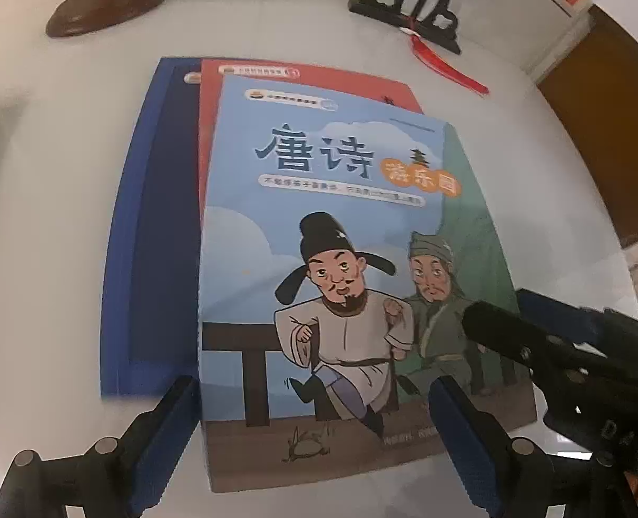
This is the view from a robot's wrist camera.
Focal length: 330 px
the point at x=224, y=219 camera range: 6 inches
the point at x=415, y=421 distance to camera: 5 inches
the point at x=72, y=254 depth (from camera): 5 inches
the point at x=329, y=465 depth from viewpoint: 4 inches
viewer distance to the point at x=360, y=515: 4 inches
